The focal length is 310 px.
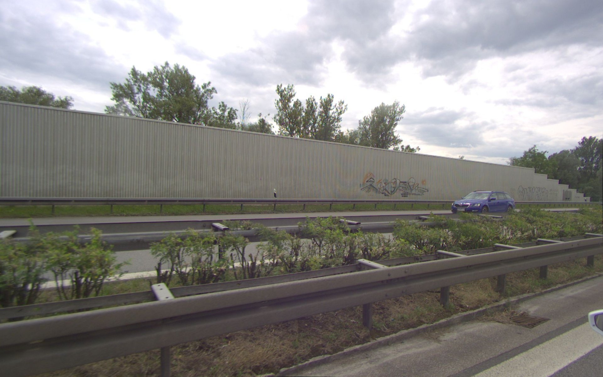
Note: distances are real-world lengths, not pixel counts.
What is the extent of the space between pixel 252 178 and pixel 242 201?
2.50 metres

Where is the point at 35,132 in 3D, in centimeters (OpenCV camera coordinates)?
(-1154, -243, 1333)

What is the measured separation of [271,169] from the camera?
1929 centimetres

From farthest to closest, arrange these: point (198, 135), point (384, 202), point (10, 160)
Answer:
point (384, 202), point (198, 135), point (10, 160)

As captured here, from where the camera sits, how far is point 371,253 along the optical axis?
4124mm

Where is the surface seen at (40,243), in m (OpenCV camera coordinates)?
(-2.20, 0.42, 2.58)

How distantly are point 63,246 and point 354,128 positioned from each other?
2267 inches

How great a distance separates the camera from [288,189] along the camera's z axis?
20036mm

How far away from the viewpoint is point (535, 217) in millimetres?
6496

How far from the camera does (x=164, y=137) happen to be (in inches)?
629

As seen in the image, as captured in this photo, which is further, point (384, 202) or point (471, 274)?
point (384, 202)

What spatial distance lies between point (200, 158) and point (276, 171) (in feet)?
15.4

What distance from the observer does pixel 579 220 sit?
7298mm

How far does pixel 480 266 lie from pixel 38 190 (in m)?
16.8

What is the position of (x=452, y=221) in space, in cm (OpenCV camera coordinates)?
(258, 51, 536)

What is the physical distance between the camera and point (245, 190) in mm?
18431

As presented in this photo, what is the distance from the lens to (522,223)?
5.99 metres

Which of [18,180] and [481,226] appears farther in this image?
[18,180]

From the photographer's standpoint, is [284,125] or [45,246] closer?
[45,246]

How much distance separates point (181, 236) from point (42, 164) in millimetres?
14423

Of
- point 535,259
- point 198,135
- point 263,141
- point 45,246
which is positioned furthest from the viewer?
point 263,141

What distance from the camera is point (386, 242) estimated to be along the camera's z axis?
4.14 metres

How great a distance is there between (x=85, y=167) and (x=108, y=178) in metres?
1.03
